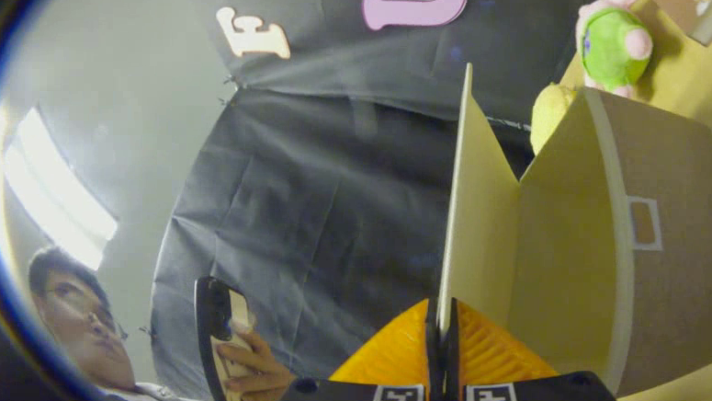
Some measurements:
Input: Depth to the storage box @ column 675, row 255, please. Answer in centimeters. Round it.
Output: Roughly 9 centimeters from the viewpoint.
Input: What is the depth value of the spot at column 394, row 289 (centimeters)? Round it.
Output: Estimated at 80 centimeters.
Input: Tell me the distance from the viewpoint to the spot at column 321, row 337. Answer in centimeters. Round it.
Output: Estimated at 80 centimeters.
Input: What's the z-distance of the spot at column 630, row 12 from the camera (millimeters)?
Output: About 185 millimeters from the camera.
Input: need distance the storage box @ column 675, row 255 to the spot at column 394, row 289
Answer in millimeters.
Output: Estimated: 745 millimeters.
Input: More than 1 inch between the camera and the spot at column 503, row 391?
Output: Yes.
